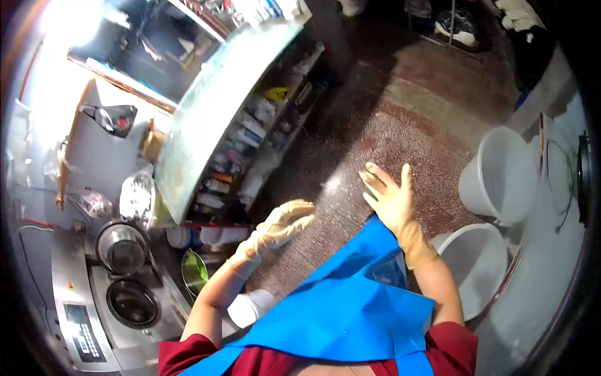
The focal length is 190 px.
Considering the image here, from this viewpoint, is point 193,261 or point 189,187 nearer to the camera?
point 189,187

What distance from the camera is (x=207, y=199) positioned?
1166mm

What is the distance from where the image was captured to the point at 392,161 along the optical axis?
128.7 centimetres

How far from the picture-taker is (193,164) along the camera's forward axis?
0.952m

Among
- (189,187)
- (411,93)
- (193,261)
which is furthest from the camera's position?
(193,261)

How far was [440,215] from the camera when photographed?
1067mm

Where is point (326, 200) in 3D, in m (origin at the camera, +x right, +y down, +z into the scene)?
(0.212, 0.152, 1.440)

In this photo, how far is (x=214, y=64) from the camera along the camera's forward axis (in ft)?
3.700

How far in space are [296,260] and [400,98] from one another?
62.63 inches

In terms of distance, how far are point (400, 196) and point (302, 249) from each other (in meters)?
1.192

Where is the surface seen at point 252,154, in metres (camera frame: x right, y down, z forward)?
(-0.308, -0.168, 1.244)

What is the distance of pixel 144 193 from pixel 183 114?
64.6 cm

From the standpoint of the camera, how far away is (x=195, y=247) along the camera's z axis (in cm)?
178.4

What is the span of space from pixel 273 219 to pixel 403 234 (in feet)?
0.925

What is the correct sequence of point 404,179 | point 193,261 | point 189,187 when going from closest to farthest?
point 404,179 → point 189,187 → point 193,261

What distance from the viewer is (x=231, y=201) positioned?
1289 millimetres

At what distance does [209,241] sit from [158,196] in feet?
2.081

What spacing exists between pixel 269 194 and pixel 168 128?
1.000m

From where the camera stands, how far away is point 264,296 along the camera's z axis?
51.26 inches

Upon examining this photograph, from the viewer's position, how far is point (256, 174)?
1.347 meters

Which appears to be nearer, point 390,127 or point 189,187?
point 189,187

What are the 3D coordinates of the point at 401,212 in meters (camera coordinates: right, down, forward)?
(0.217, 0.068, 0.366)

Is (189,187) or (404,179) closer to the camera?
(404,179)
